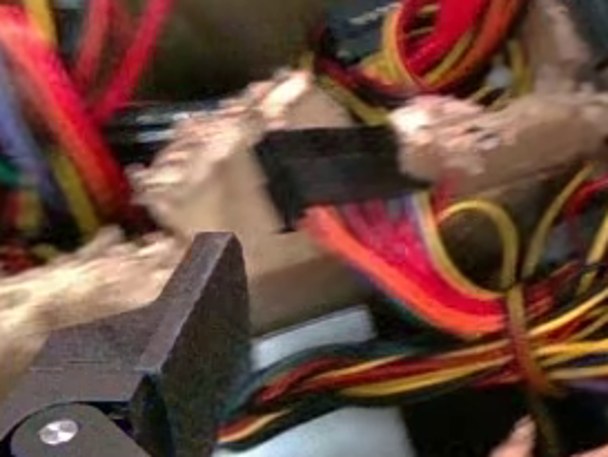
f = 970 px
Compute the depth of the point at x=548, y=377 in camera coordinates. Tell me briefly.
Somewhere near 20.9 cm.

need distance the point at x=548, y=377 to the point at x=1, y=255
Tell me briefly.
I'd say 12.9 cm.

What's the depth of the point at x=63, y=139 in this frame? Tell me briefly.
Its depth is about 20.0 cm.

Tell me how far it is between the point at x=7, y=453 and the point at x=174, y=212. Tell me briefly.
Roughly 10.0 cm in a straight line.

